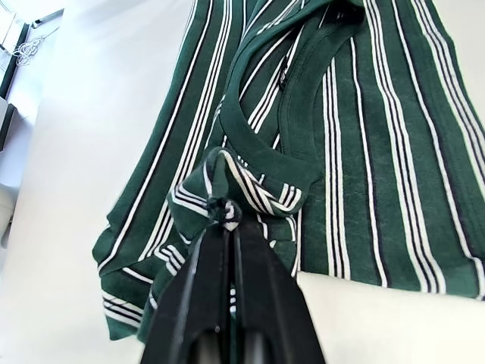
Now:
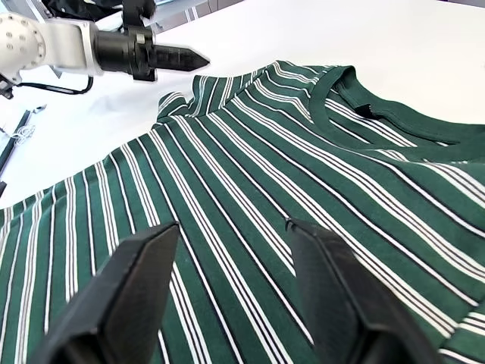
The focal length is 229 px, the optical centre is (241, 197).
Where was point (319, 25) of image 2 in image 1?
out of view
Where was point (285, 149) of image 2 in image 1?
moved
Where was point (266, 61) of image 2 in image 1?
out of view
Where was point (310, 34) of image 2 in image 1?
out of view
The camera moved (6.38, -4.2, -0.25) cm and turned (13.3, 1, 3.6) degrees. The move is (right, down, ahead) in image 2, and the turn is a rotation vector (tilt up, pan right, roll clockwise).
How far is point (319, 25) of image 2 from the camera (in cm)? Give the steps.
Match in image 1: out of view, so can't triangulate
Depth ~ 37.6 cm
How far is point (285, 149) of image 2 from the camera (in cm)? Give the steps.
Match in image 1: it moved, so can't triangulate
Depth ~ 22.8 cm
